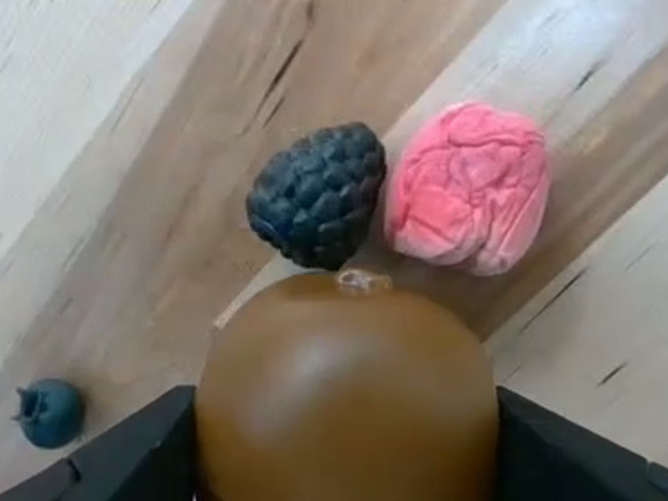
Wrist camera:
I'm about to grab the small dark blue berry at x=51, y=413. How wide is it? Give it in millimetres. Reply in plain English.
My estimate is 15mm.
How far back from the lens is the small dark blue berry at x=51, y=413? Give it in millimetres. Reply in plain English.
Approximately 128mm.
Now find how far the round brown kiwi-like toy fruit at x=345, y=444 is from the small dark blue berry at x=51, y=413. Give it in millimetres. Reply in plain English.
My estimate is 74mm.
